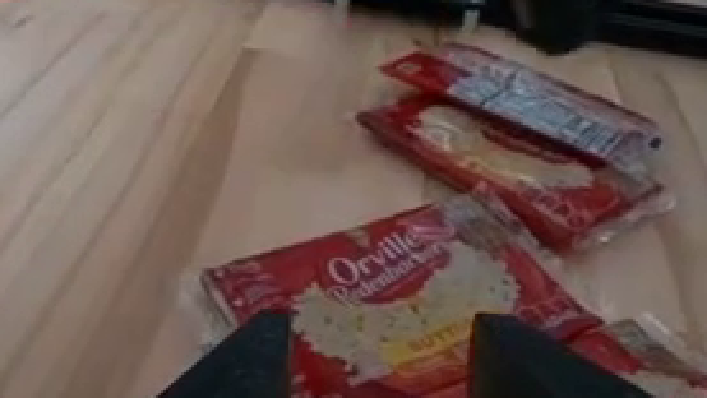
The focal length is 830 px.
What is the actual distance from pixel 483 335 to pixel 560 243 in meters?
0.356

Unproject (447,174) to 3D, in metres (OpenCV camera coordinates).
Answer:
(0.054, -0.014, 0.487)

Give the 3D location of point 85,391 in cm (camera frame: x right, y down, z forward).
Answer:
(-10.9, 7.8, 33.0)

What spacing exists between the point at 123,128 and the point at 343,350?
0.750 ft

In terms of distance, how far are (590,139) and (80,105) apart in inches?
12.55

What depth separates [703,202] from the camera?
0.513 m

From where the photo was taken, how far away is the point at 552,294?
408 millimetres

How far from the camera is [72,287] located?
0.379 m

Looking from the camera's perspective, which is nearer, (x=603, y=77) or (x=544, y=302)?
(x=544, y=302)

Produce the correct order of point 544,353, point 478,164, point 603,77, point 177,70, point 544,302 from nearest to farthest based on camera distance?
point 544,353, point 544,302, point 478,164, point 177,70, point 603,77

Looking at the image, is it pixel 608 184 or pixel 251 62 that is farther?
pixel 251 62

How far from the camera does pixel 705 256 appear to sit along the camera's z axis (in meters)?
0.464

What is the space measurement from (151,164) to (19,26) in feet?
0.693

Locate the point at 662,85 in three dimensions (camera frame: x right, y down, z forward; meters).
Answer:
(0.237, -0.087, 0.647)

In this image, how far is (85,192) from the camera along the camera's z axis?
442mm

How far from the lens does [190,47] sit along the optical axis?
0.607m

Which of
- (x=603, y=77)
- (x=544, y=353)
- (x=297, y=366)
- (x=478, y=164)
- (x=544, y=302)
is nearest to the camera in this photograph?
(x=544, y=353)

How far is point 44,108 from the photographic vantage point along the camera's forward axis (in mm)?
508

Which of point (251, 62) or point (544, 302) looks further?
point (251, 62)

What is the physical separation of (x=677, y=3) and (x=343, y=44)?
1.039 feet

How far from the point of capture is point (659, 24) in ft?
2.319

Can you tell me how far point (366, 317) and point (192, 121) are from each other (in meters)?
0.208

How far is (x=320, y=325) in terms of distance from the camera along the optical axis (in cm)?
36.5
